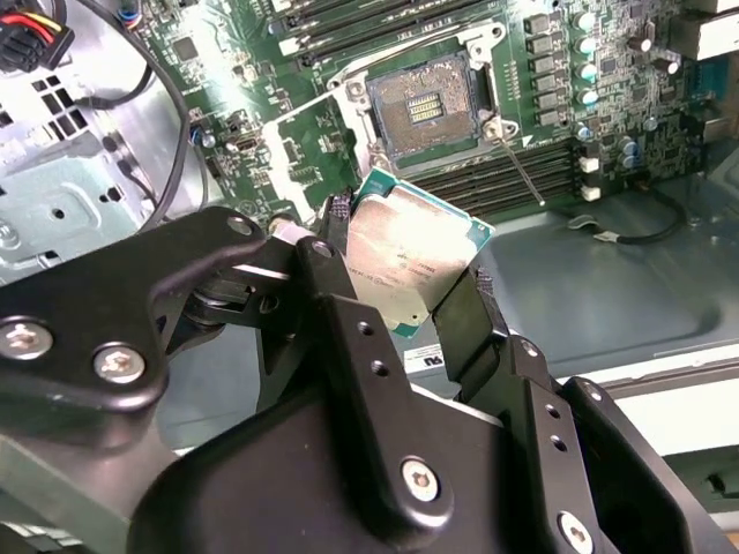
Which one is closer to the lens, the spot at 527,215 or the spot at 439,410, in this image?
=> the spot at 439,410
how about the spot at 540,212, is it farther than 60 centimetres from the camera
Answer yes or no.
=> no
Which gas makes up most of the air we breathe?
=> Nitrogen
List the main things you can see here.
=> Black gripper, processor, green motherboard, open socket, memory slots, cables, metal case
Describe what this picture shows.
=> A black robotic gripper holds a computer processor near an open socket on a green motherboard inside a metal case.
